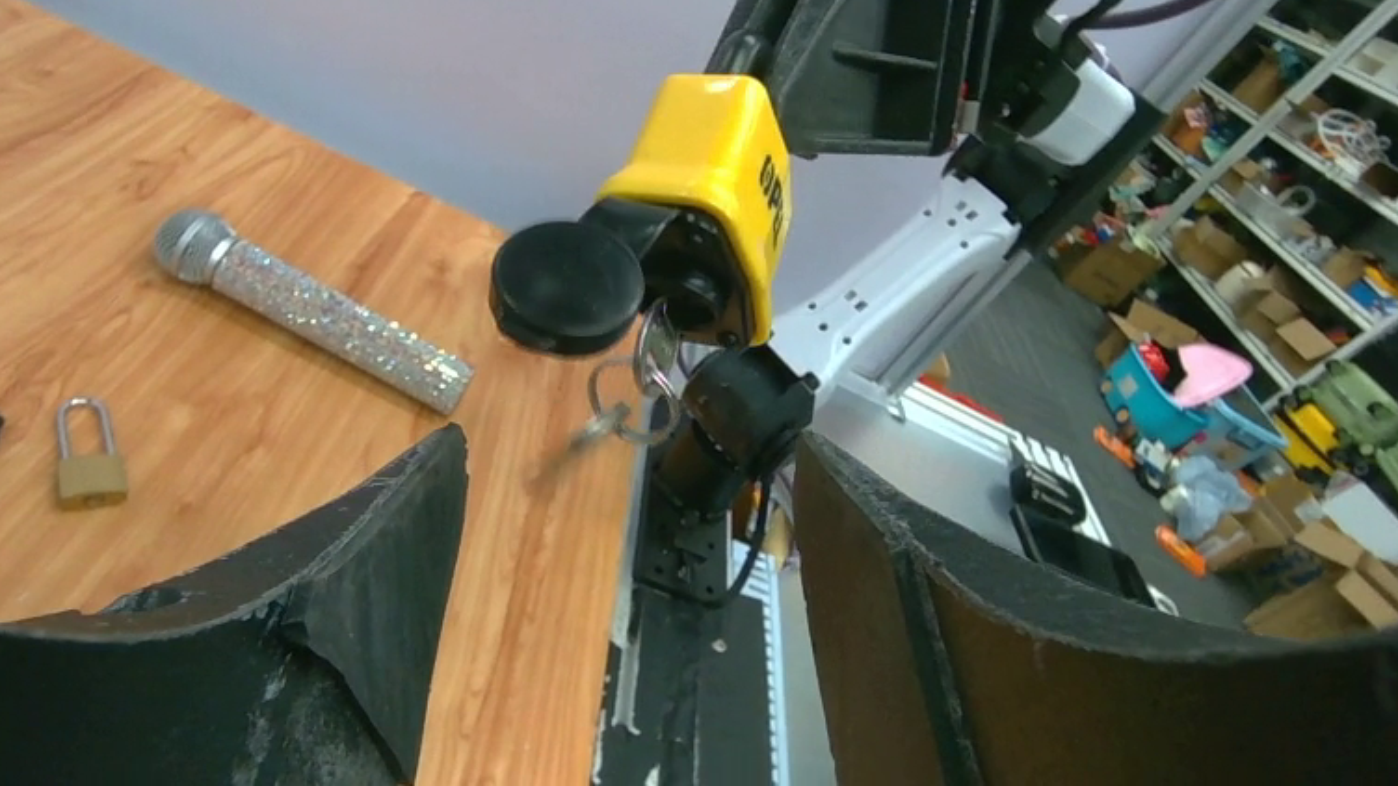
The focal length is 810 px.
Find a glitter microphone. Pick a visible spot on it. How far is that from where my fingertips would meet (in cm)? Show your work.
Where the fingertips would meet: pixel (629, 442), depth ≈ 14.9 cm
Glitter microphone: pixel (203, 255), depth ≈ 53.4 cm
Ahead = object depth - fingertip depth = 53.4 - 14.9 = 38.5 cm
Right of the fingertips ≈ -28.9 cm
Down from the fingertips ≈ -7.9 cm
Distance = √(ahead² + right² + down²) = √(38.5² + (-28.9)² + (-7.9)²) = 48.8 cm
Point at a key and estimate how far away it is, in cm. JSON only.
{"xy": [603, 424], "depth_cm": 65.0}
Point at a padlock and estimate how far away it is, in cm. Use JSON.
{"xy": [93, 487], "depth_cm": 41.5}
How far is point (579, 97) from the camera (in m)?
0.773
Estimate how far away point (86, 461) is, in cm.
42.3
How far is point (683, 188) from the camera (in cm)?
13.5
